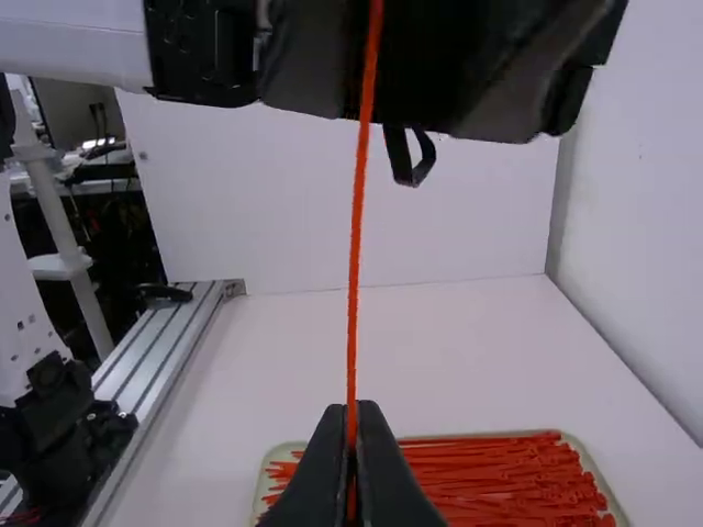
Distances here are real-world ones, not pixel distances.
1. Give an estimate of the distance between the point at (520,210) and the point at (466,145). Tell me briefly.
About 17.2 cm.
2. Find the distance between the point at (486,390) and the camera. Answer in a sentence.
It's 59.7 cm away.
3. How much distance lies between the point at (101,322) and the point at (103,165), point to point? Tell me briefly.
Somewhere around 74.1 cm.
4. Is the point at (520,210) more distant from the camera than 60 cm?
yes
